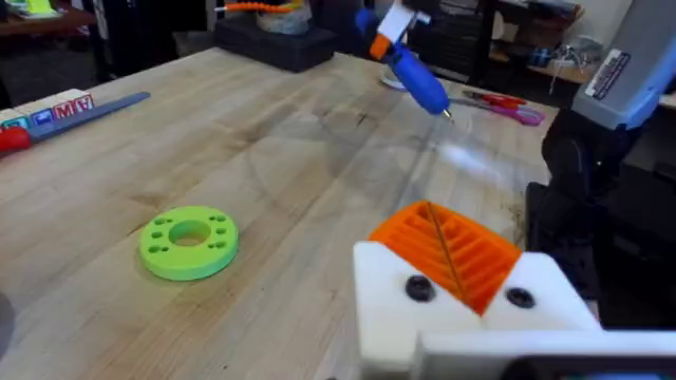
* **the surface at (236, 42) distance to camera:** 85.0 centimeters
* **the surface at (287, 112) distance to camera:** 66.0 centimeters
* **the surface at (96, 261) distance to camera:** 35.2 centimeters
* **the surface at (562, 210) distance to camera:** 41.8 centimeters
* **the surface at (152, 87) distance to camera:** 67.1 centimeters
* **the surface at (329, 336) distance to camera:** 32.0 centimeters
